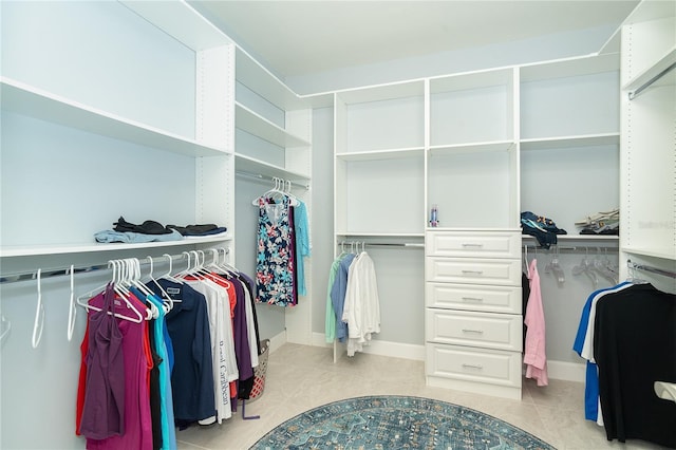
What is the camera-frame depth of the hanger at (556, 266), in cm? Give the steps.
Edges: (552, 246), (561, 287)
Actual size parallel to the image plane ≈ 34.4 cm
Size in pixels = √((561 - 552)² + (287 - 246)²) = 42 px
Focal length ≈ 320 px
Depth = focal length · actual size / size in pixels = 320 · 34.4 / 42 = 262.1 cm
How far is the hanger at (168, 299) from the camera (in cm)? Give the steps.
Edges: (165, 255), (167, 313)
Actual size parallel to the image plane ≈ 30.8 cm
Size in pixels = √((167 - 165)² + (313 - 255)²) = 58 px
Depth = focal length · actual size / size in pixels = 320 · 30.8 / 58 = 169.9 cm
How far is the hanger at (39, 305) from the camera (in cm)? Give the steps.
Edges: (41, 269), (35, 348)
Actual size parallel to the image plane ≈ 35.3 cm
Size in pixels = √((41 - 35)² + (348 - 269)²) = 79 px
Depth = focal length · actual size / size in pixels = 320 · 35.3 / 79 = 143.0 cm
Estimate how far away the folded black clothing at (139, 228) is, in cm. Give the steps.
Edges: (112, 224), (173, 230)
Actual size parallel to the image plane ≈ 30.8 cm
Size in pixels = √((173 - 112)² + (230 - 224)²) = 61 px
Depth = focal length · actual size / size in pixels = 320 · 30.8 / 61 = 161.6 cm
